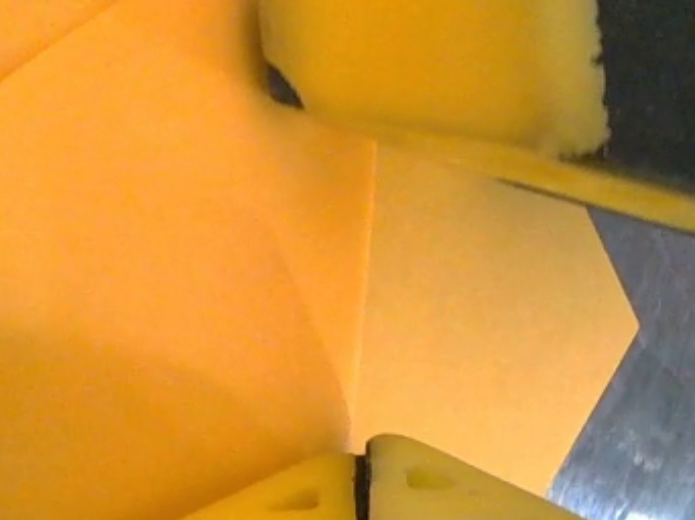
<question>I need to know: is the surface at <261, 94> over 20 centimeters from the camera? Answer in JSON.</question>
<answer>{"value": false}</answer>
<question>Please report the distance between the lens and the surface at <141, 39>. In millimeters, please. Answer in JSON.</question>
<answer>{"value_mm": 80}</answer>
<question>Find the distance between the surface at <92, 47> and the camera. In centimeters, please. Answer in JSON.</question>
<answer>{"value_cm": 7.7}</answer>
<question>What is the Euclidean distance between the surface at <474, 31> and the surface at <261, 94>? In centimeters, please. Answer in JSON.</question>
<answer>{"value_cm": 3.1}</answer>
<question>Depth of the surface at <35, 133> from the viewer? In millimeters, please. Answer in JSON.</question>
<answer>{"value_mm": 74}</answer>
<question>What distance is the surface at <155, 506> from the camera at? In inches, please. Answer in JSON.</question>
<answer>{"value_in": 3.3}</answer>
